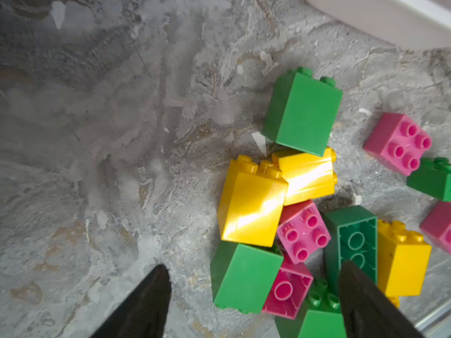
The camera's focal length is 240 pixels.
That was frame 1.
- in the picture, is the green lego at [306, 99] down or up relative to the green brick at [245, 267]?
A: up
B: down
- A
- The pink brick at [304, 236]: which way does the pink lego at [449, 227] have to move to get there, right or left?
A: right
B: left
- B
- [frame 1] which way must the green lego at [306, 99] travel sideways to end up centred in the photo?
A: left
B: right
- A
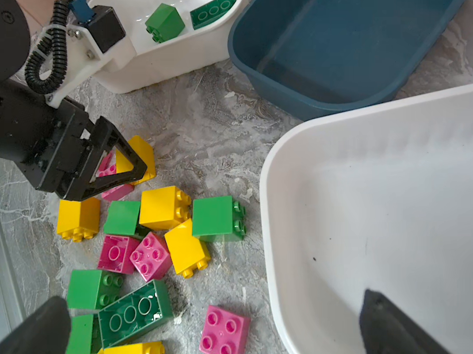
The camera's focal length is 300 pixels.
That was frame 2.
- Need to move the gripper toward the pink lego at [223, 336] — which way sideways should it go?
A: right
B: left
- A
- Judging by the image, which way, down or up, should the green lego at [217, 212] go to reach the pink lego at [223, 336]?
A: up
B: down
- B
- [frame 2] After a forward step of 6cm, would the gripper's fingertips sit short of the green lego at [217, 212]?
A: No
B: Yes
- B
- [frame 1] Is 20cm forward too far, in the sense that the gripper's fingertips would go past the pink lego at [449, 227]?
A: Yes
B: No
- A
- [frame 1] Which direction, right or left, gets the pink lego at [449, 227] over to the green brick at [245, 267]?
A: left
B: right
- A
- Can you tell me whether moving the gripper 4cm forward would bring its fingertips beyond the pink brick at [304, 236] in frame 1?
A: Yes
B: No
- B
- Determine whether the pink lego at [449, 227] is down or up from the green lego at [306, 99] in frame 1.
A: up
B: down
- B
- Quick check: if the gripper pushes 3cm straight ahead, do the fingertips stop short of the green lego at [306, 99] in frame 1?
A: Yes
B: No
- A
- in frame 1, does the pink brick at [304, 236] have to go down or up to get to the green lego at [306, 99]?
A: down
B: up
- B
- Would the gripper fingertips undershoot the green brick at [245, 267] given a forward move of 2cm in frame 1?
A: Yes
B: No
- A
